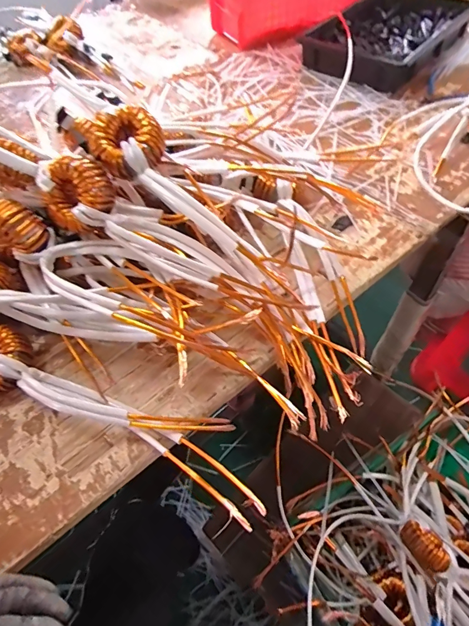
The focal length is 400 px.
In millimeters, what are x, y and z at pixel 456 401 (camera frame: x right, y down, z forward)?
(426, 170, 762)

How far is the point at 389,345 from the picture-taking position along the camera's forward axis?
924mm

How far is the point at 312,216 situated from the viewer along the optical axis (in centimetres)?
57.5

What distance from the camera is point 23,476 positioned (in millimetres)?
388

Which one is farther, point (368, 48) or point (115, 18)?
point (115, 18)

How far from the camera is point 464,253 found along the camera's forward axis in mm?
739

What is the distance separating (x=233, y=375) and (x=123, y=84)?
0.73 meters

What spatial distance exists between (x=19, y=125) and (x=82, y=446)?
70.4 cm

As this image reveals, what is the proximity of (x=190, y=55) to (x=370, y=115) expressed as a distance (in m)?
0.45

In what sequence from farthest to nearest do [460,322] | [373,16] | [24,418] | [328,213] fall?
[460,322], [373,16], [328,213], [24,418]

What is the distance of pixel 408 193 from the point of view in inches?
23.45

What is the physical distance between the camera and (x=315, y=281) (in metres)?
0.51

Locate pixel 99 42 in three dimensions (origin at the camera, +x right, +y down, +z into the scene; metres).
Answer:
(-0.304, -0.608, 0.893)

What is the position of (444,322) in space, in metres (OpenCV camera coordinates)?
(0.566, 0.026, 1.069)

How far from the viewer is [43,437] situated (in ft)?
1.35

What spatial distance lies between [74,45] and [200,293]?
2.497ft

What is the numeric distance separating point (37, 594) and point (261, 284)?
33.4 cm

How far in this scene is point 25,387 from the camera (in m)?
0.42

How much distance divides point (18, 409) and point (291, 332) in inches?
12.29

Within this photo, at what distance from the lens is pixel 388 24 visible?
0.89 m

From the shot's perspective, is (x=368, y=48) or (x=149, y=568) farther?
(x=368, y=48)

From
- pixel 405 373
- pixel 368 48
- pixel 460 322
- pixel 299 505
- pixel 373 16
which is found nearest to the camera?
pixel 299 505

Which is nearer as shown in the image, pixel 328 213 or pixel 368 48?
pixel 328 213
